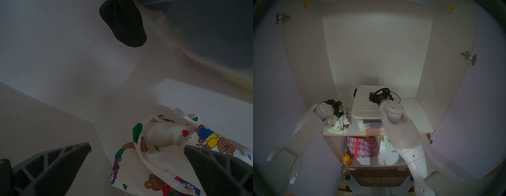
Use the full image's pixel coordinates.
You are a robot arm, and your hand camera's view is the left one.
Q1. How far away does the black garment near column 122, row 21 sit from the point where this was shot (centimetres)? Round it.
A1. approx. 22 centimetres

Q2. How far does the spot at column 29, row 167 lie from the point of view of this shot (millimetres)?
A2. approx. 68 millimetres

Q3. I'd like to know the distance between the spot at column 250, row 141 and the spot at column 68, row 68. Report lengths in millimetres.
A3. approx. 456 millimetres

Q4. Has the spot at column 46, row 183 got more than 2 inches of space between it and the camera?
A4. yes

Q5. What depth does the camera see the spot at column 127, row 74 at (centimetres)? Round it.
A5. approx. 51 centimetres

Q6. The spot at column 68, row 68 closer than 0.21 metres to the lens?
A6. no

